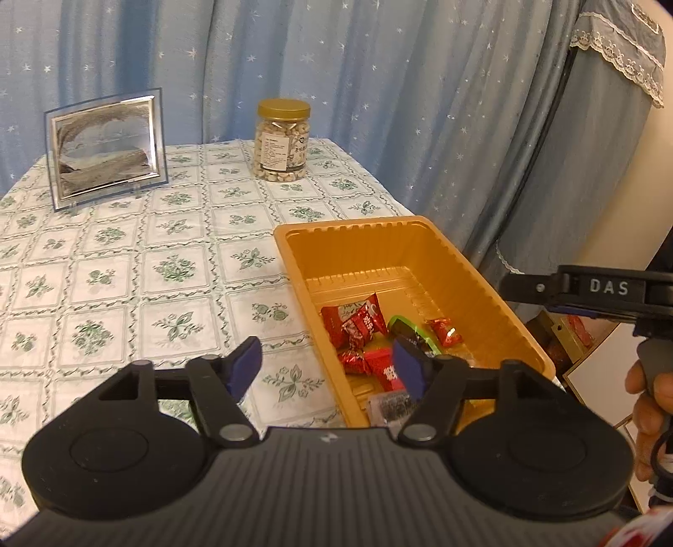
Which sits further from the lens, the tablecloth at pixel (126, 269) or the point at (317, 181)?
The point at (317, 181)
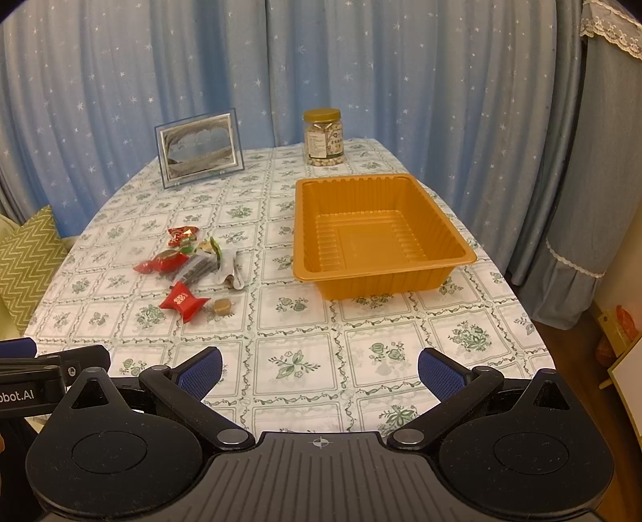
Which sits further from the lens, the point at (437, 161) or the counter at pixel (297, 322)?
The point at (437, 161)
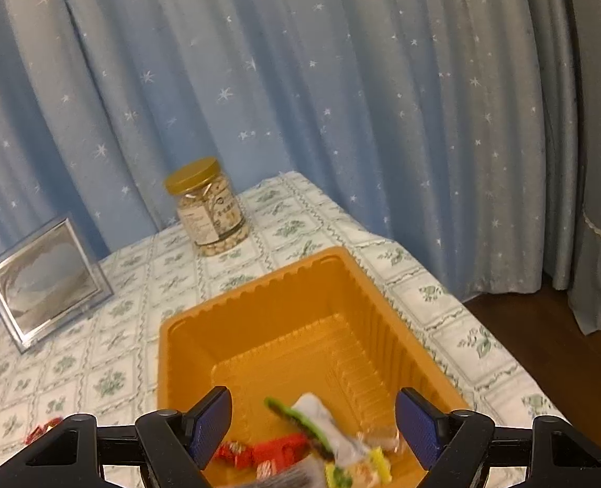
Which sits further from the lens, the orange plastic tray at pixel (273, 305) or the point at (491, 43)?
The point at (491, 43)
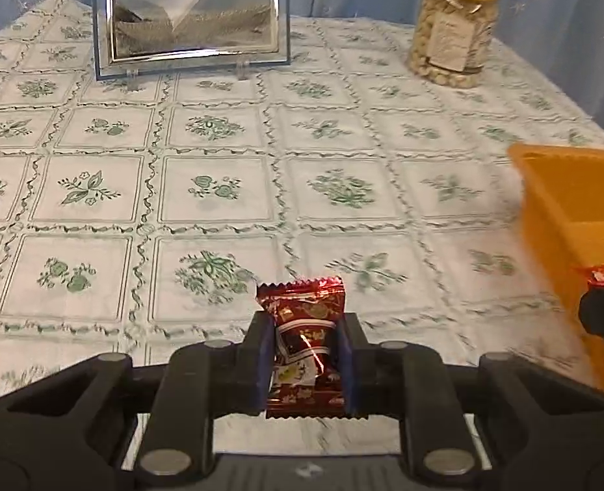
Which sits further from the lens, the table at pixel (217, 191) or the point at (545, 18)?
The point at (545, 18)
